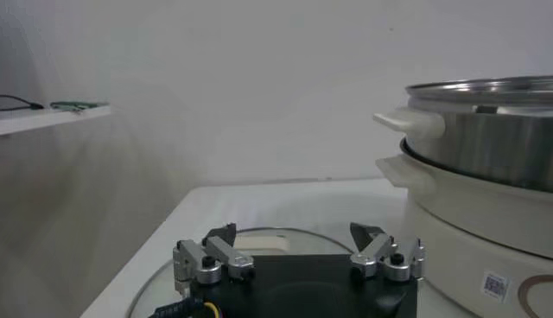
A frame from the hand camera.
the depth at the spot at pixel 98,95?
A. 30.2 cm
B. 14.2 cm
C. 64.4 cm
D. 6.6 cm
C
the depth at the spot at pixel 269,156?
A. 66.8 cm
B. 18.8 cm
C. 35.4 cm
A
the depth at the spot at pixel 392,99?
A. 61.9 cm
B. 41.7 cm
A
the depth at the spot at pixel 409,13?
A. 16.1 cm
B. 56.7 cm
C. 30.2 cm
B
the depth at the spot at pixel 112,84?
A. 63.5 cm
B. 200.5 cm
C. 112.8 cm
A
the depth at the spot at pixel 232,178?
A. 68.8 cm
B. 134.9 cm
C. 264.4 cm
A
